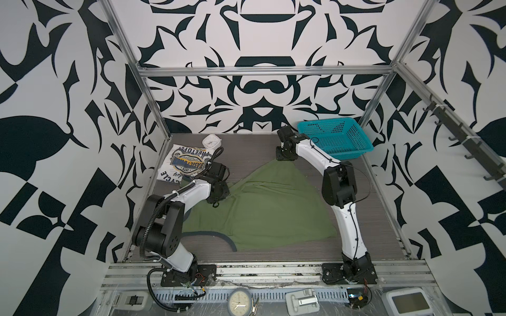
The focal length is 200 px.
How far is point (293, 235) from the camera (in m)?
0.84
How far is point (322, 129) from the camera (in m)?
1.20
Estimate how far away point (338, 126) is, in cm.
120.0
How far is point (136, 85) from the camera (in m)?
0.99
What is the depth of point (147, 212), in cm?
47.5
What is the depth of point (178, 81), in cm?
101.5
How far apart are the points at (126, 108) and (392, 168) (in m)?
1.28
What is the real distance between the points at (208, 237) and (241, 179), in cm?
31.2
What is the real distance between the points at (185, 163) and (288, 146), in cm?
57.4
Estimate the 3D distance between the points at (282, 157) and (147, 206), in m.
0.63
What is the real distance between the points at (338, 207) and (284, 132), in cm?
37.1
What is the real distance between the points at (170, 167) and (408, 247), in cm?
116.2
